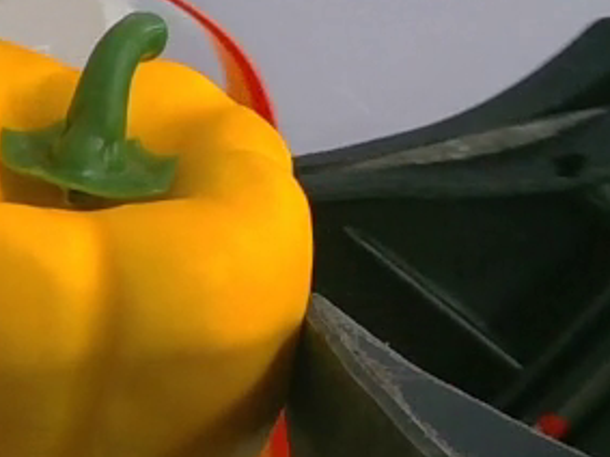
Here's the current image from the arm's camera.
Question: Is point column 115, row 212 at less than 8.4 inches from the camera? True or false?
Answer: true

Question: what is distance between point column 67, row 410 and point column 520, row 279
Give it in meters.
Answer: around 0.122 meters

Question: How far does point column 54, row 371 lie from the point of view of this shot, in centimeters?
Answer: around 11.6 centimeters

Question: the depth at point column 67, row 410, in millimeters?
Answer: around 120 millimeters

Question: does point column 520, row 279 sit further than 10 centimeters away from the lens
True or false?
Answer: true

